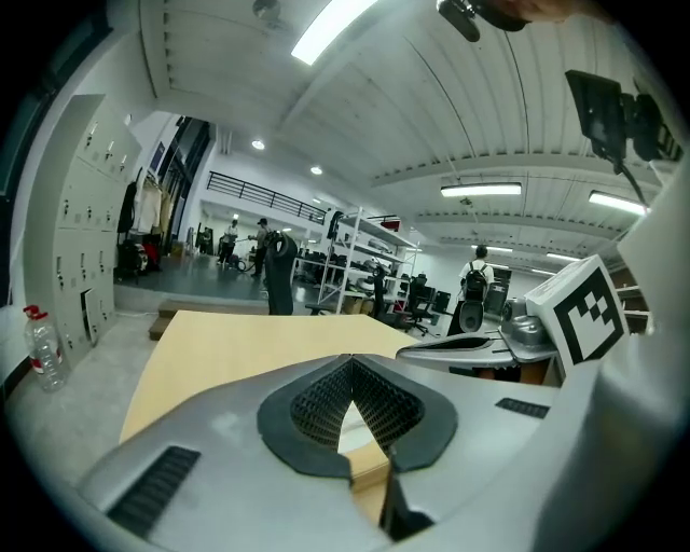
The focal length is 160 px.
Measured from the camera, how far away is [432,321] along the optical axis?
396.1 centimetres

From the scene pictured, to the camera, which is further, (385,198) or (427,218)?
(427,218)

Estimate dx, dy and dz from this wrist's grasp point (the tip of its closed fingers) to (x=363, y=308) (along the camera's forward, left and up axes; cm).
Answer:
(260.5, -25.2, -51.0)

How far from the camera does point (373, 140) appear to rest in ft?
6.067

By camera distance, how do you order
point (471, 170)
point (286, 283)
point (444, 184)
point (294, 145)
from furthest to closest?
point (444, 184)
point (294, 145)
point (471, 170)
point (286, 283)

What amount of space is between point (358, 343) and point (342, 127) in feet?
8.054

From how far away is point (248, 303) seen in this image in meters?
2.153

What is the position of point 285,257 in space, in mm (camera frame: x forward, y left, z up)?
(903, 365, 106)

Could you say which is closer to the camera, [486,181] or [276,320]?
[276,320]

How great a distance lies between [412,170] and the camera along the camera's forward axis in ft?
7.409

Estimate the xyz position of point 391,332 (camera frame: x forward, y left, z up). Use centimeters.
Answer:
(83.4, -23.2, -30.6)

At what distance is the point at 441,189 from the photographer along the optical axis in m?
2.109

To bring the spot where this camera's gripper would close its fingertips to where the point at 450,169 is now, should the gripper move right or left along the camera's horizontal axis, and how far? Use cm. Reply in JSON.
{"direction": "right", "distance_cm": 140.4}

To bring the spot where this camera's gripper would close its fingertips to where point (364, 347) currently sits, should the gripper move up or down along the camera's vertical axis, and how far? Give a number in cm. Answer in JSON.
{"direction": "down", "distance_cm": 22.8}

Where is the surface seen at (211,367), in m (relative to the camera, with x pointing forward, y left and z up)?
(0.284, 0.317, -0.213)

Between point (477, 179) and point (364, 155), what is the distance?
5.851 ft

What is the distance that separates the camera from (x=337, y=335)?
65.8 centimetres

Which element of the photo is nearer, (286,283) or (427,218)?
(286,283)

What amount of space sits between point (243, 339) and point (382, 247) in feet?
8.983

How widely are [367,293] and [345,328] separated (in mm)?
1940

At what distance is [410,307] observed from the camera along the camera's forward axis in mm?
3145

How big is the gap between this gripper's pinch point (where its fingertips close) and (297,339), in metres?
0.510

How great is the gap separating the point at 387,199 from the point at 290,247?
308.5cm

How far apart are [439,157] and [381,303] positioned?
2187 millimetres

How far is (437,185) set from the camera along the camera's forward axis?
2.493 m

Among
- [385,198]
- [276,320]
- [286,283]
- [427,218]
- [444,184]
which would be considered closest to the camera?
[276,320]

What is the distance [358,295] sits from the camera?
2557 mm
